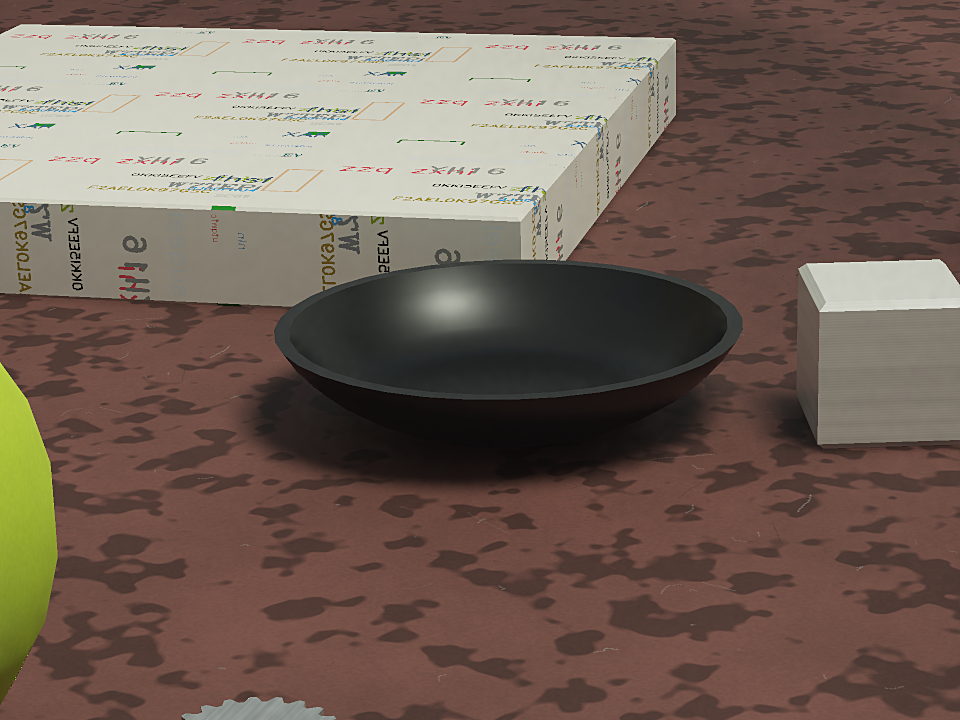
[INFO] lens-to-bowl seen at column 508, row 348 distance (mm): 548
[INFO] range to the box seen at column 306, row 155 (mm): 634
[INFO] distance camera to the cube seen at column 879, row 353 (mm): 490
